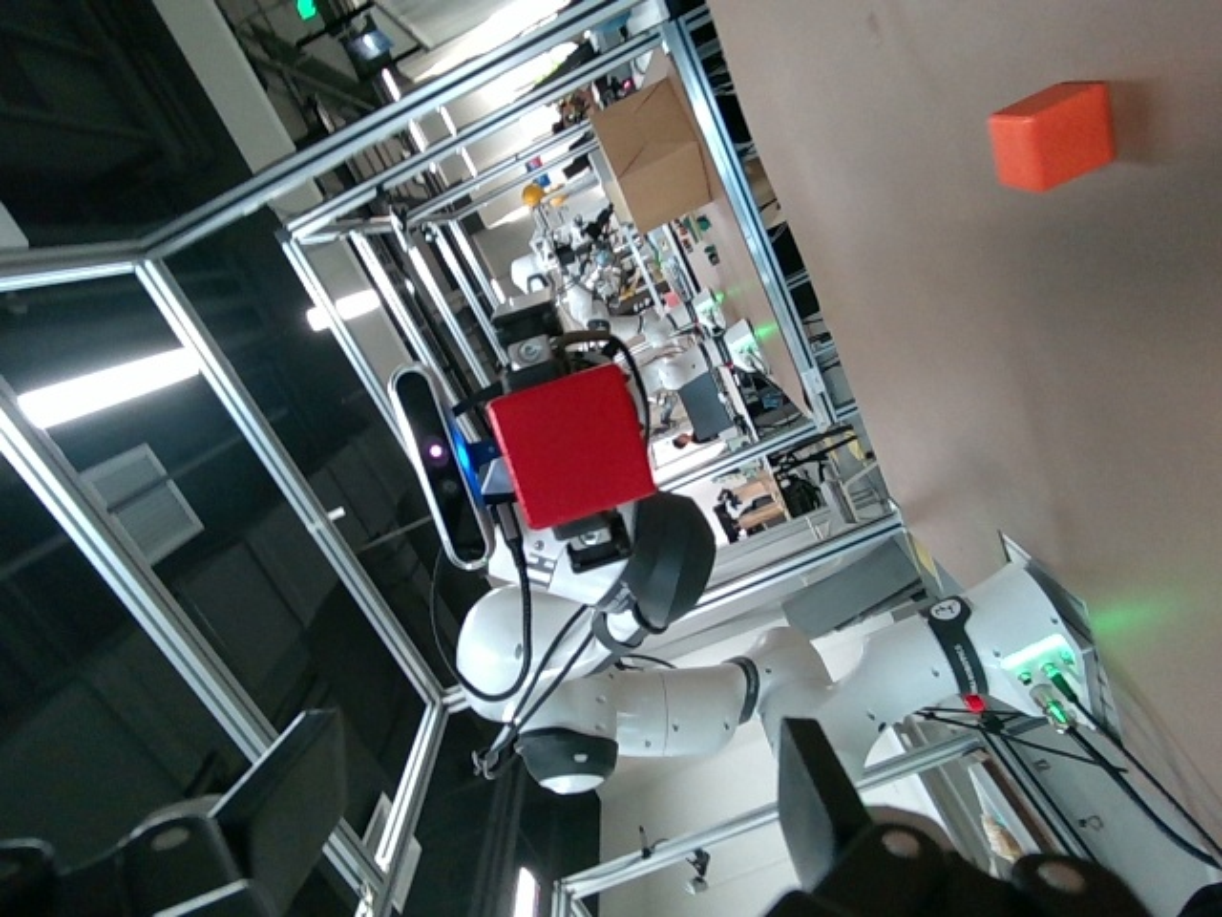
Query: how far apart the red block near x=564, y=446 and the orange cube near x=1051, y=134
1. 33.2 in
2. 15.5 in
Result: 2
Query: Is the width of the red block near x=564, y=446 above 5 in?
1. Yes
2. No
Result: 2
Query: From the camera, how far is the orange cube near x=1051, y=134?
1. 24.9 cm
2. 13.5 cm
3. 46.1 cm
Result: 3
